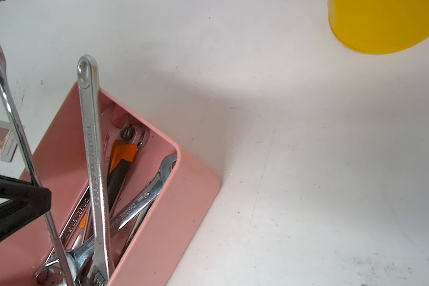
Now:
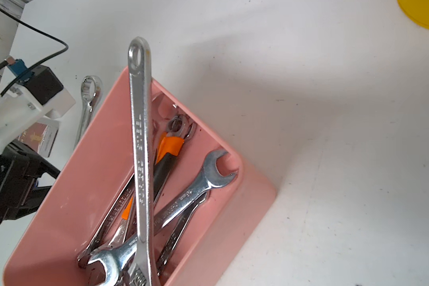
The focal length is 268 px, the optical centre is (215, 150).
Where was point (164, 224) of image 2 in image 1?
[121, 226]
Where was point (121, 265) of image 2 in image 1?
[79, 266]
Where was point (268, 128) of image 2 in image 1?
[223, 133]
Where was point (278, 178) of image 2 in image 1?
[231, 177]
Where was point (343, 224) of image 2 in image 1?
[284, 216]
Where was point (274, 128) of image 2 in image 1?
[228, 133]
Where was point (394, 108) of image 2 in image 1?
[326, 116]
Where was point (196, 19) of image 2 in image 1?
[161, 32]
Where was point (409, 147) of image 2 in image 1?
[336, 148]
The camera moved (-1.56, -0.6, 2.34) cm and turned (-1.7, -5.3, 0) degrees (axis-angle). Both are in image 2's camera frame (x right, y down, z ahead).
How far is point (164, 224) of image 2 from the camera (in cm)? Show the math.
Same point in image 1: (121, 226)
Lens distortion: small, but non-square pixels can throw off triangulation
Depth ≈ 26.8 cm
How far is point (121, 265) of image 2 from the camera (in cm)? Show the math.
Same point in image 1: (79, 266)
Lens distortion: small, but non-square pixels can throw off triangulation
Depth ≈ 27.2 cm
